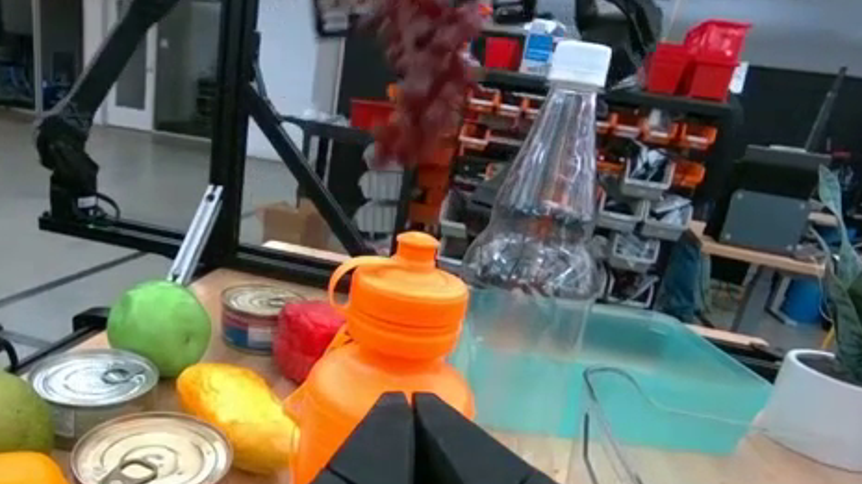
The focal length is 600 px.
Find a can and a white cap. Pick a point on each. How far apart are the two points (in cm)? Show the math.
Can: pixel (152, 458), depth ≈ 33.3 cm
White cap: pixel (581, 60), depth ≈ 32.9 cm
Offset in the image plane ≈ 32.3 cm
Depth offset = 33.3 - 32.9 = 0.4 cm
Straight-line distance = √(offset in the image plane² + depth offset²) = √(32.3² + 0.4²) = 32.3 cm
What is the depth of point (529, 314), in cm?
36.4
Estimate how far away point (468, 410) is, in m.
0.255
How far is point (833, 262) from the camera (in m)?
0.515
